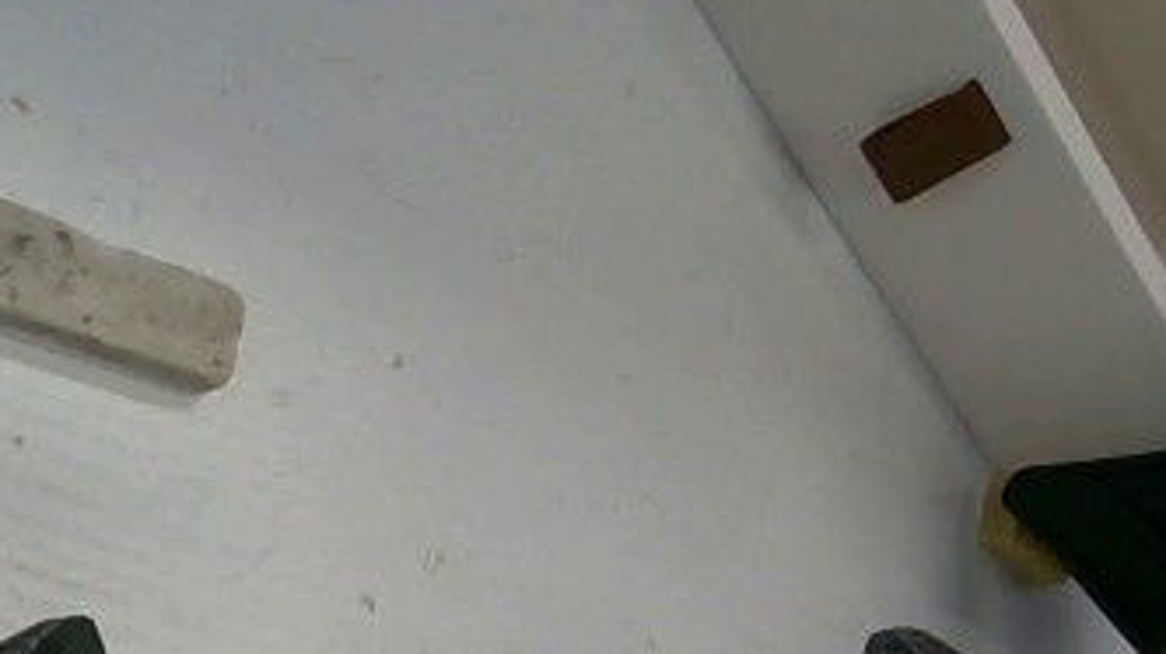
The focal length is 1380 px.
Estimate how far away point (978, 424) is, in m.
0.440
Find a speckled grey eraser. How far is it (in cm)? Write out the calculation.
Pixel: (92, 299)
Opposite edges: (79, 350), (114, 247)
Apparent span = √((114 − 79)² + (350 − 247)²) = 109 px
Real span ≈ 2.1 cm
Depth = focal length × real span / apparent span = 1380 × 2.1 / 109 = 26.6 cm
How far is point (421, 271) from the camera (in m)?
0.319
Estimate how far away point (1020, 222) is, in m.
0.384
